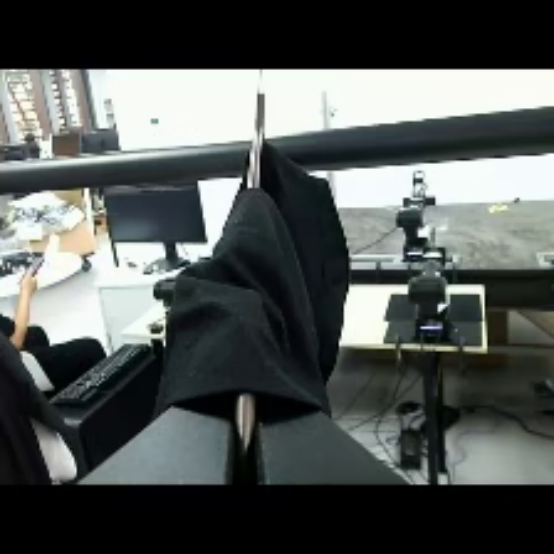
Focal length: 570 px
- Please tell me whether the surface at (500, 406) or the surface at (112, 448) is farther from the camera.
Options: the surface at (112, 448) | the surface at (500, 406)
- the surface at (500, 406)
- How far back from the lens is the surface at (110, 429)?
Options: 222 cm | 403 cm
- 222 cm
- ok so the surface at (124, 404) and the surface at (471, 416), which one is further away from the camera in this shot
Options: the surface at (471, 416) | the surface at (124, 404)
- the surface at (471, 416)
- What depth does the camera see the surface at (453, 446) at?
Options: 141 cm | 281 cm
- 281 cm
